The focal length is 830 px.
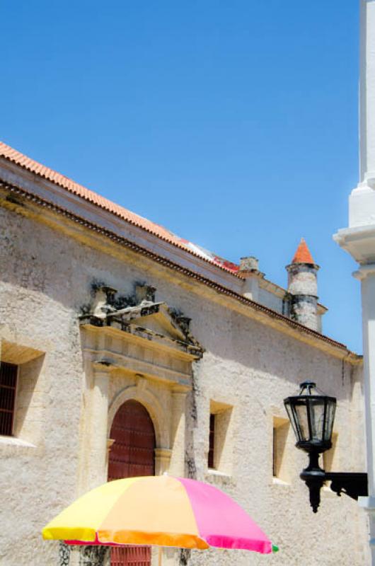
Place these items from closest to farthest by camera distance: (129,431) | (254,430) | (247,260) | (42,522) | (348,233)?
(348,233)
(42,522)
(129,431)
(254,430)
(247,260)

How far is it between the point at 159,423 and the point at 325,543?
20.3 ft

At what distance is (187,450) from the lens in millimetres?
13062

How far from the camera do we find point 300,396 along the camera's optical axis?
6.02 meters

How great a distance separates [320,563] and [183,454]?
5.41m

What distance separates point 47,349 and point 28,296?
74cm

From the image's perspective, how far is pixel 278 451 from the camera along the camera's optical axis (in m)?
16.2

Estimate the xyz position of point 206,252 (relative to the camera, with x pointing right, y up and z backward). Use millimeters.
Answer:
(504, 809, -22219)

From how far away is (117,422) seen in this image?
1190 cm

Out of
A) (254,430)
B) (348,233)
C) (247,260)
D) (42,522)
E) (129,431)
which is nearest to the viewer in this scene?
(348,233)

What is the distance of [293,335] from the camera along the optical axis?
1678cm

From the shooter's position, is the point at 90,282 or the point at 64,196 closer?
the point at 90,282

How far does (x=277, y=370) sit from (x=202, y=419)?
3012 mm

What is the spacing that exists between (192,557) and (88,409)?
10.5ft

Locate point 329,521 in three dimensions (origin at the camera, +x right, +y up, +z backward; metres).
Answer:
(2.92, -4.92, -17.00)

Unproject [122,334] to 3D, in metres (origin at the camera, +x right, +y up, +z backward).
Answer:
(-0.91, -0.72, -11.53)

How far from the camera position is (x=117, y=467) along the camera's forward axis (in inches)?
463

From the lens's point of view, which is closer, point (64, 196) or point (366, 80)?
point (366, 80)

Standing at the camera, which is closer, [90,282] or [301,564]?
[90,282]

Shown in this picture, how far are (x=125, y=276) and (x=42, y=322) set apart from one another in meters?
1.97

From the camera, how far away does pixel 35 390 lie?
415 inches

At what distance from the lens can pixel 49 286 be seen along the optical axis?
1091 centimetres

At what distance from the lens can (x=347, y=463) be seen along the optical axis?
1820 cm
